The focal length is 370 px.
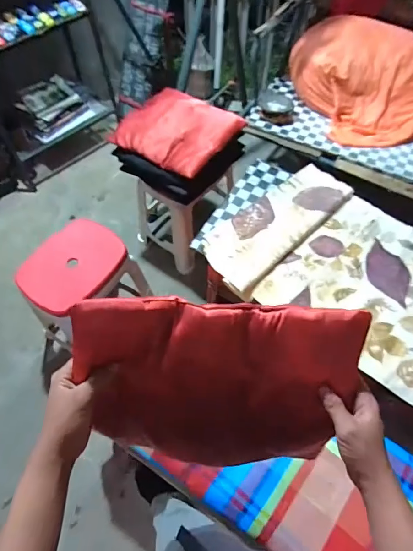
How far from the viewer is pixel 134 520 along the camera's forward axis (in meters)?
1.143

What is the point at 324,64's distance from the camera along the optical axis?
1459 mm

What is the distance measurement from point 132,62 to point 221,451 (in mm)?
1942

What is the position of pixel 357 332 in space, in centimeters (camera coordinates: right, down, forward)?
(18.0, 6.8, 43.6)

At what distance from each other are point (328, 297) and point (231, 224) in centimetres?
36.7

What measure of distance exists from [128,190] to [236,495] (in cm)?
135.7

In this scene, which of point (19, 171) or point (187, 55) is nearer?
point (187, 55)

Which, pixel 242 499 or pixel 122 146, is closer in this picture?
pixel 242 499

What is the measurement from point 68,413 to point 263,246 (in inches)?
31.76

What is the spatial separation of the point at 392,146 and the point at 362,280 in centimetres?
73.1

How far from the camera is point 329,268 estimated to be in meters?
1.093

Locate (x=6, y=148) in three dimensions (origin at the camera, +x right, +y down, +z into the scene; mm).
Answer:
(-914, -579, 1691)

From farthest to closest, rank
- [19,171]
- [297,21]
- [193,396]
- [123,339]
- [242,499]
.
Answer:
1. [19,171]
2. [297,21]
3. [242,499]
4. [193,396]
5. [123,339]

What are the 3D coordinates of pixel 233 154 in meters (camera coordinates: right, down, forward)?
(0.098, -0.433, 1.330)

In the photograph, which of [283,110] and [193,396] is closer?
[193,396]

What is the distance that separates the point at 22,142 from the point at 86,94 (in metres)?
0.402

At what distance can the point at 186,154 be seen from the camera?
1196 mm

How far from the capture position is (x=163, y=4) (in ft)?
5.732

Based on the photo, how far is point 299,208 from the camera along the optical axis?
3.755 ft

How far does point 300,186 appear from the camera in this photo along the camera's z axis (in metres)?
1.211

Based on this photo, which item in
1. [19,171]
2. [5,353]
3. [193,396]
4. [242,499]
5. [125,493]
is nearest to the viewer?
[193,396]

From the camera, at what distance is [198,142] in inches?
47.11

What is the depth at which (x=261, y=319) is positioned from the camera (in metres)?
0.438
